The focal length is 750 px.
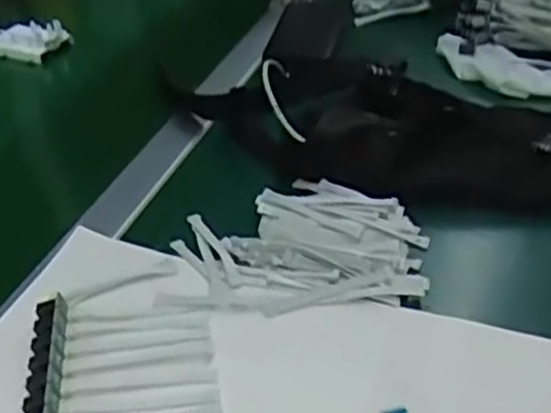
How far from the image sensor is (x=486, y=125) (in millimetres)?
656

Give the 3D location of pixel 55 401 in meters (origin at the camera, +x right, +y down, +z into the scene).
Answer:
(-0.125, 0.111, 0.419)

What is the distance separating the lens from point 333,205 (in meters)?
0.580

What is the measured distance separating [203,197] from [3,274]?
933 mm

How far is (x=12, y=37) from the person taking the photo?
902 millimetres

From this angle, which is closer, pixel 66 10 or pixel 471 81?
pixel 471 81

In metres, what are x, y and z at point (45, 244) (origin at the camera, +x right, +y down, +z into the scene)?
(-0.432, 0.072, 1.400)

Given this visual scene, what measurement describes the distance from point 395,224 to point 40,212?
96.3 cm

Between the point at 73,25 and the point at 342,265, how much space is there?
1078 millimetres

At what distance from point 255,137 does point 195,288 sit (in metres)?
0.192

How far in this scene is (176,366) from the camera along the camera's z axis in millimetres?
457

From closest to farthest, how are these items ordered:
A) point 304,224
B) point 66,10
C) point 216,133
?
1. point 304,224
2. point 216,133
3. point 66,10

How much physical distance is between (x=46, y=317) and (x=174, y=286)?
89mm

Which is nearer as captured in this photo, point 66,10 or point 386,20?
point 386,20

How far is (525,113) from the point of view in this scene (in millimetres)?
702

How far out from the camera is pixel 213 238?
1.834 ft

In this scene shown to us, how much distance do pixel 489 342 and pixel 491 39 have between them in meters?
0.466

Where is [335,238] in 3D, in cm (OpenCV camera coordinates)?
(4.3, 2.3, 54.1)

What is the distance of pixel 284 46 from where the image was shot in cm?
103.7

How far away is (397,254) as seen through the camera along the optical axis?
53.0 cm

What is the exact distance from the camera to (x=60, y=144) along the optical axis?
1.280 metres

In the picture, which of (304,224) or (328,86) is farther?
(328,86)

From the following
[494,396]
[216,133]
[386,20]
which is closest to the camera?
[494,396]
